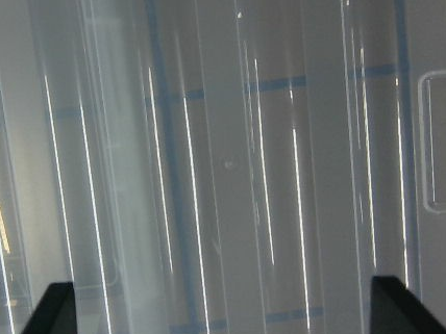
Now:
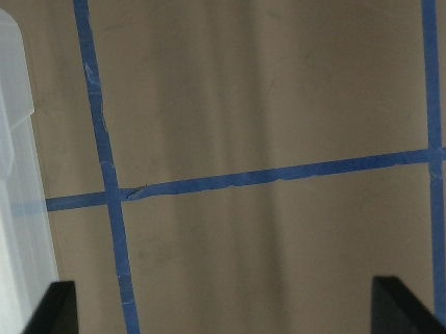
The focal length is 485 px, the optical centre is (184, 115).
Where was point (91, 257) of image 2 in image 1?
[145, 147]
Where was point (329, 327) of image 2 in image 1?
[327, 205]
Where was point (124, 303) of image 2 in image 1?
[170, 184]
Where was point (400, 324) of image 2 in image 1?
on the gripper
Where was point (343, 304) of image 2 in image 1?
[337, 186]
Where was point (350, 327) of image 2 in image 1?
[343, 205]
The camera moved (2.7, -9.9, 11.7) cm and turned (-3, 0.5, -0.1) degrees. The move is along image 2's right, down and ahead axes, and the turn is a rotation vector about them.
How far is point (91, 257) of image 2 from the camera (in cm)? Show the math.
In image 1: (145, 147)
Lens distortion: small
Without the rotation = (145, 147) rotated by (3, -0.5, 0.1) degrees = (141, 122)
Disparity in y = 122 - 257 = -135 px
Pixels from centre = 122 - 115 = 7 px
Depth = (focal length × move down - pixels from centre × move ahead) / disparity = (485 × (-9.9) - 7 × 11.7) / (-135) = (-4801.5 - 81.9) / (-135) = -4883.4 / (-135) = 36.2 cm
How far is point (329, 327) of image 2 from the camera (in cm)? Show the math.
In image 1: (327, 205)
Lens distortion: small
Without the rotation = (327, 205) rotated by (3, -0.5, 0.1) degrees = (321, 179)
Disparity in y = 179 - 327 = -148 px
Pixels from centre = 179 - 115 = 64 px
Depth = (focal length × move down - pixels from centre × move ahead) / disparity = (485 × (-9.9) - 64 × 11.7) / (-148) = (-4801.5 - 748.8) / (-148) = -5550.3 / (-148) = 37.5 cm
